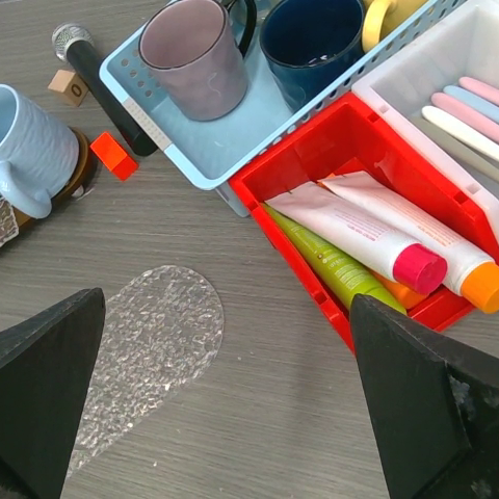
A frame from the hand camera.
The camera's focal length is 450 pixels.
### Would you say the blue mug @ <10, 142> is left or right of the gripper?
Left

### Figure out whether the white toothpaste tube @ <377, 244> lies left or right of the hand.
Right

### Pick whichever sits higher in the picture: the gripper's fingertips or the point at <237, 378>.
The gripper's fingertips

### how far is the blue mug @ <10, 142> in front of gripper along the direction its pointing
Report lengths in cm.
25.7 cm

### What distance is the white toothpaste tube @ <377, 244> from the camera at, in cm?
29.0 cm

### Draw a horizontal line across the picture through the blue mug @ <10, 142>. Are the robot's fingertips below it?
Yes

